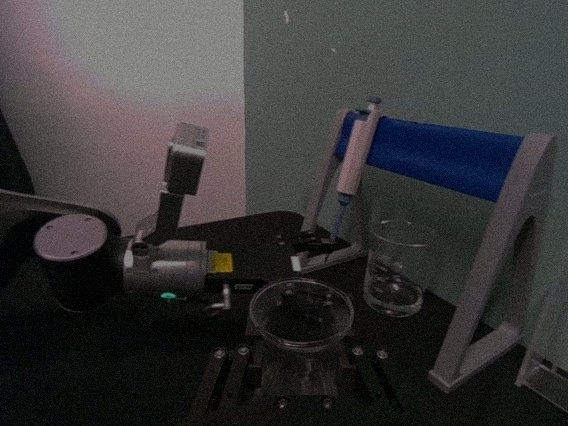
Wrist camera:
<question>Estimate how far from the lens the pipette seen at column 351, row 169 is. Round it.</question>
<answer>Approx. 49 cm</answer>
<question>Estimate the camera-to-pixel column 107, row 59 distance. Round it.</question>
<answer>Approx. 85 cm</answer>
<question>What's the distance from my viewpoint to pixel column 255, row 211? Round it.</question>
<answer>Approx. 111 cm</answer>
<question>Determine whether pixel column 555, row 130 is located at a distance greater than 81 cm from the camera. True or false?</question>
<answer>False</answer>
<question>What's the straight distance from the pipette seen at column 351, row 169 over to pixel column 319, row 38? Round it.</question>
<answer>Approx. 37 cm</answer>
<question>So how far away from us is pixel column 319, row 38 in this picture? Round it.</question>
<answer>Approx. 71 cm</answer>
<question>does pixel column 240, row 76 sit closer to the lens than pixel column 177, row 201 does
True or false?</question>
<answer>False</answer>
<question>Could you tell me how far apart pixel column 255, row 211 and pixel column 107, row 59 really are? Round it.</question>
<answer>Approx. 57 cm</answer>
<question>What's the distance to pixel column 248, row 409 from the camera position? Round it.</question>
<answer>Approx. 11 cm</answer>
